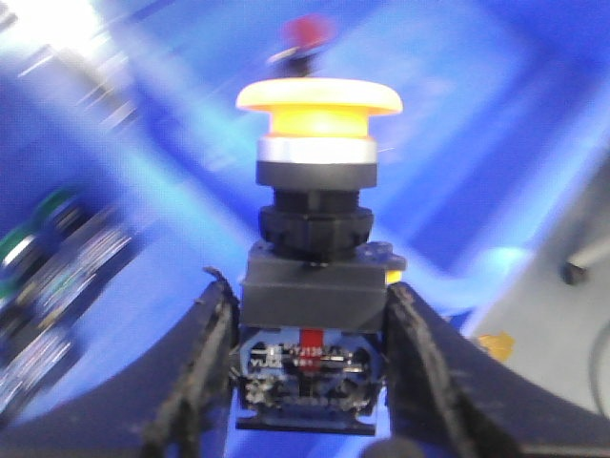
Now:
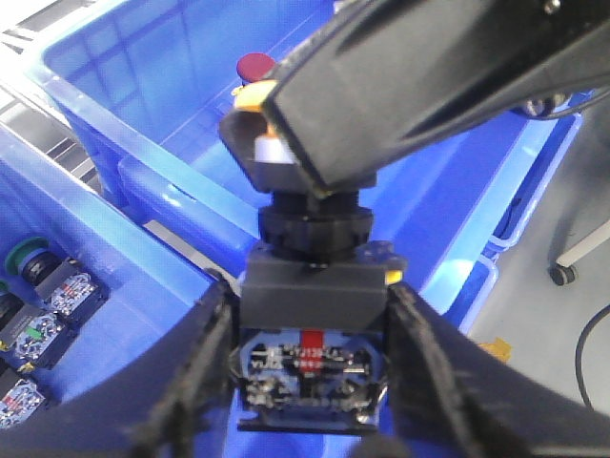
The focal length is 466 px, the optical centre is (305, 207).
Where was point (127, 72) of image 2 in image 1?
[168, 29]
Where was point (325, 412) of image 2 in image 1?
moved
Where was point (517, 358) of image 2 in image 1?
[520, 353]
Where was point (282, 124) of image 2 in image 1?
moved
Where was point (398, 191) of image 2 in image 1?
[430, 174]
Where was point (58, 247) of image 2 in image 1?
[88, 202]
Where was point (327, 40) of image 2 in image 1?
moved
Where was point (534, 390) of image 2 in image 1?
on the gripper
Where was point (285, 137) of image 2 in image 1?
moved
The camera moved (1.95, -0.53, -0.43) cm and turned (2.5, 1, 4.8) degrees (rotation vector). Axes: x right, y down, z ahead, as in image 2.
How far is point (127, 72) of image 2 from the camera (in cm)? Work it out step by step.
In image 1: (168, 29)
Lens distortion: small
Without the rotation = (168, 29) rotated by (-2.5, -1, -4.8) degrees = (148, 63)
Disparity in x = 148 - 127 = 21 px
Pixels from centre = 148 - 305 = -157 px
Depth = (focal length × move right - pixels from centre × move ahead) / disparity = (466 × 1.95 - (-157) × (-0.43)) / 21 = (908.7 - 67.51) / 21 = 841.19 / 21 = 40.1 cm
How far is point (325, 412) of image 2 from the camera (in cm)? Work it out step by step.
In image 1: it moved, so can't triangulate
Estimated depth ≈ 11.0 cm
